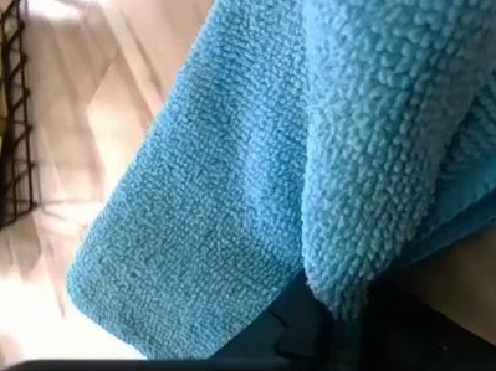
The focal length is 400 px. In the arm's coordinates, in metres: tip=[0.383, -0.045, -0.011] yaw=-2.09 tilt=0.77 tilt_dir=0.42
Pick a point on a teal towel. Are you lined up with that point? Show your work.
Teal towel: pixel (317, 170)
Where the gripper would land if lowered vertically: (353, 279)
Gap right in the image ≈ 0.013 m, ignoring height (the point only appears left of the landing spot because of the viewpoint)
Gap up in the image ≈ 0.025 m
Image right, in the arm's axes = (cos(yaw), sin(yaw)) = (cos(-2.09), sin(-2.09)) = (-0.496, -0.868)
Image up, in the arm's axes = (-sin(yaw), cos(yaw)) = (0.868, -0.496)
Move = gap right * image right + gap up * image up = 0.013 * (-0.496, -0.868) + 0.025 * (0.868, -0.496) = (0.015, -0.024) m
Goal = tip + move = (0.383, -0.045) + (0.015, -0.024) = (0.398, -0.069) m
Distance to move = sqrt(0.015^2 + (-0.024)^2) = 0.028 m
Lined up (within 0.02 m)? 0.028 >= 0.02, so no
